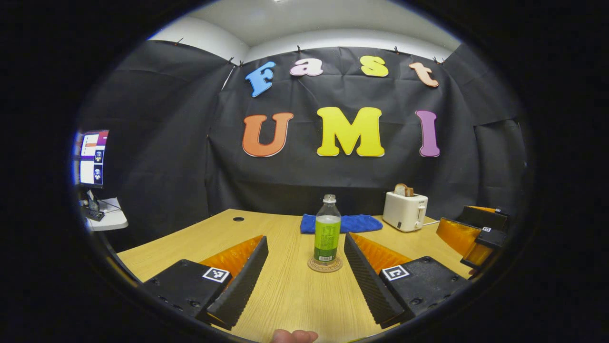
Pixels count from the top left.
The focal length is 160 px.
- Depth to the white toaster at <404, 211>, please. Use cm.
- ~47.2 cm
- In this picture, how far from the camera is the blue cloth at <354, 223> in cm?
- ~55.3 cm
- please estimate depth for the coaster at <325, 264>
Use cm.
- ~31.4 cm
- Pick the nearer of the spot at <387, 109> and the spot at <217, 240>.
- the spot at <217, 240>
